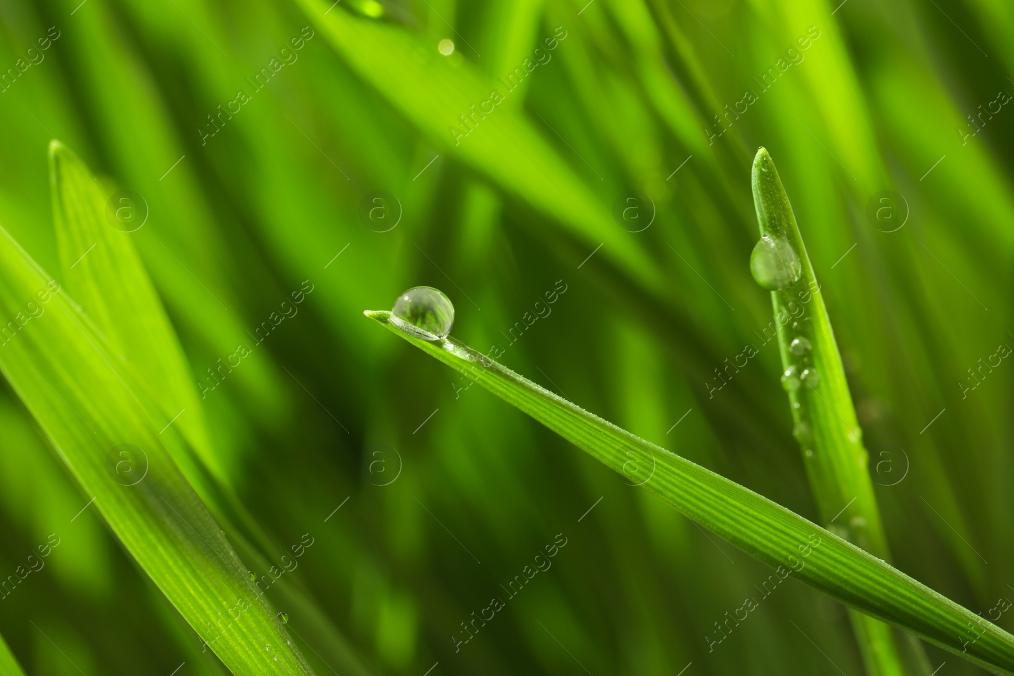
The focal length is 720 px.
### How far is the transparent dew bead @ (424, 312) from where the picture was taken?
About 2.9 cm.

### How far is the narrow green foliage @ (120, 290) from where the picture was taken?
About 3.1 cm.

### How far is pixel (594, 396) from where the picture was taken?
About 3.6 cm.

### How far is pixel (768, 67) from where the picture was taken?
About 3.9 cm.

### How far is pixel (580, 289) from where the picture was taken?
About 3.6 cm.

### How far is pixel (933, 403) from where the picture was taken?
About 3.7 cm.

